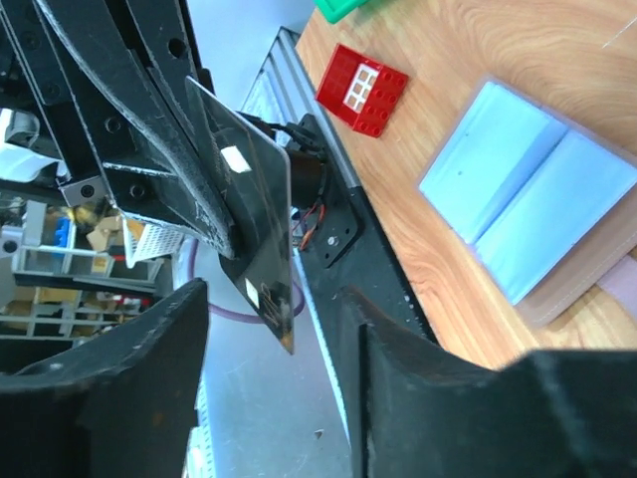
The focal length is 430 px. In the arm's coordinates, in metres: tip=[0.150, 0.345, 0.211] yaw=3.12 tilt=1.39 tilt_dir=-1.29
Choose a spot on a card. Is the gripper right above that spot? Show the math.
Card: pixel (254, 203)
Going straight down, the gripper lands at: (271, 288)
Offset right in the picture ~ 0.019 m (measured parallel to the ground, though from here the point appears left of the landing spot)
Offset up in the picture ~ 0.021 m
Picture right, in the arm's axes = (cos(yaw), sin(yaw)) = (cos(3.12), sin(3.12)) = (-1.000, 0.022)
Picture up, in the arm's axes = (-sin(yaw), cos(yaw)) = (-0.022, -1.000)
Move = offset right * picture right + offset up * picture up = 0.019 * (-1.000, 0.022) + 0.021 * (-0.022, -1.000) = (-0.019, -0.021) m
New position = tip + move = (0.150, 0.345) + (-0.019, -0.021) = (0.131, 0.324) m
Distance to move = sqrt((-0.019)**2 + (-0.021)**2) = 0.028 m
Lined up (within 0.02 m)? 0.028 >= 0.02, so no
